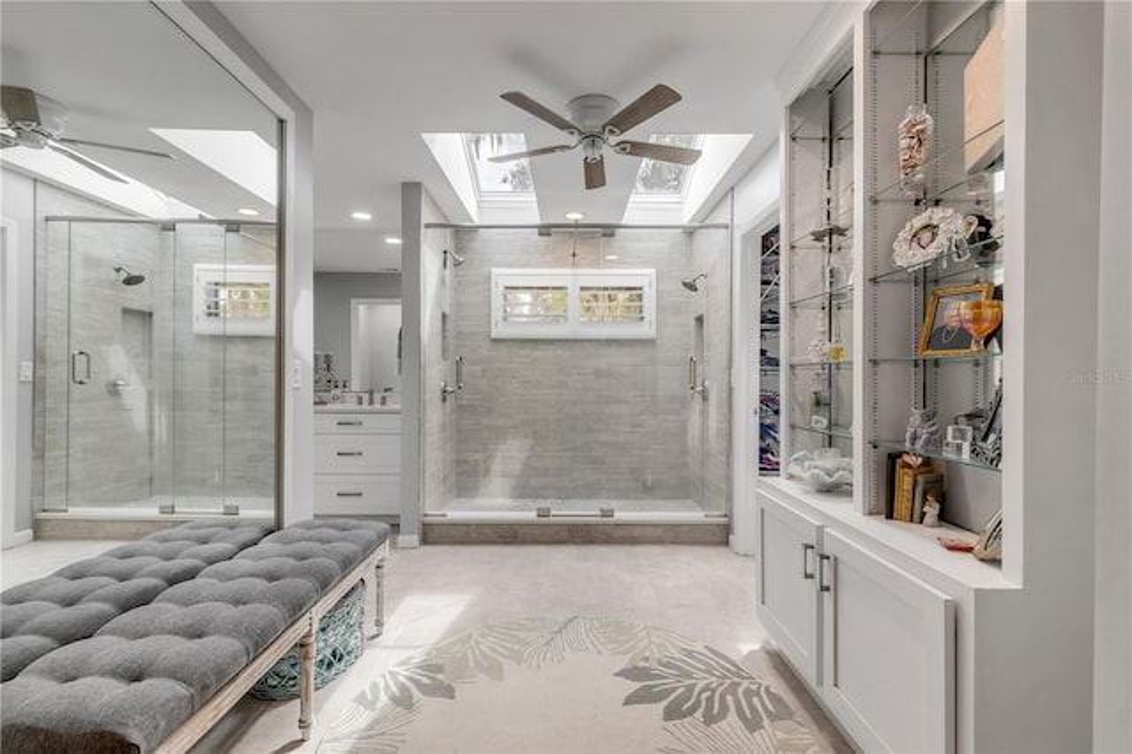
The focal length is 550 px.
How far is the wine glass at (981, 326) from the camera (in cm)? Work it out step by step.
Edge pixels: (983, 298), (983, 348)
True size ≈ 13.5 cm
Apparent size = 348 - 298 = 50 px
Depth = focal length * true size / apparent size = 550 * 13.5 / 50 = 148.5 cm
